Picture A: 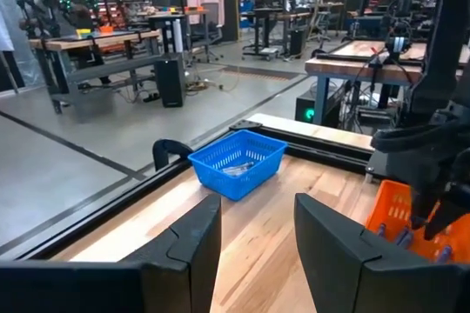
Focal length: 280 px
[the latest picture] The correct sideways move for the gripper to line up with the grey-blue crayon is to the right.
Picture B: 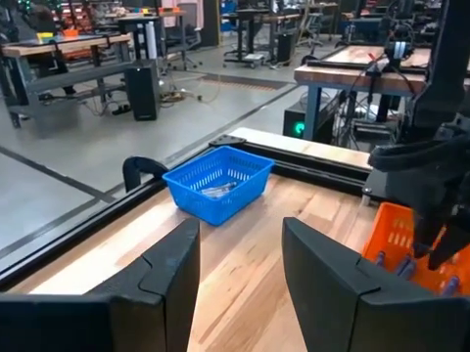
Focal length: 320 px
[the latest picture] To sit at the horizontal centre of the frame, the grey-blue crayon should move left.
